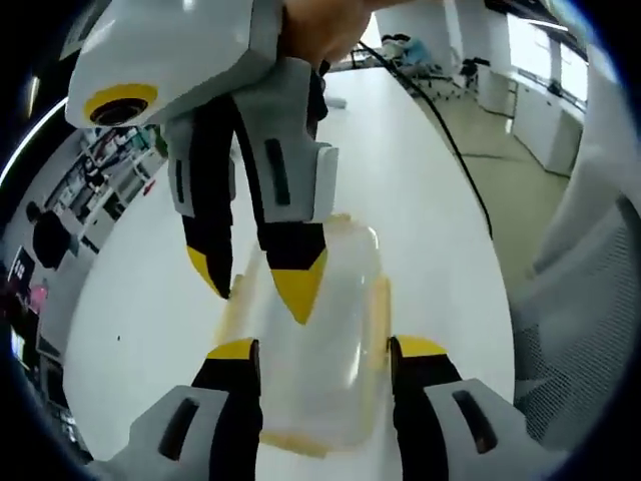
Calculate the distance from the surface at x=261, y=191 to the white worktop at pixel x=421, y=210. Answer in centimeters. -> 23.3 cm
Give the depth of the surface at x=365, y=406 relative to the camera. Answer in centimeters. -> About 14.1 cm.
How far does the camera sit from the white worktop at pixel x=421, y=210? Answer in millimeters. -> Approximately 258 mm.
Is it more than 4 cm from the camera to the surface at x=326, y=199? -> Yes
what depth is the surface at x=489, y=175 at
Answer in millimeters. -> Approximately 1369 mm.
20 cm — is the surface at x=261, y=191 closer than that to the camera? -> Yes
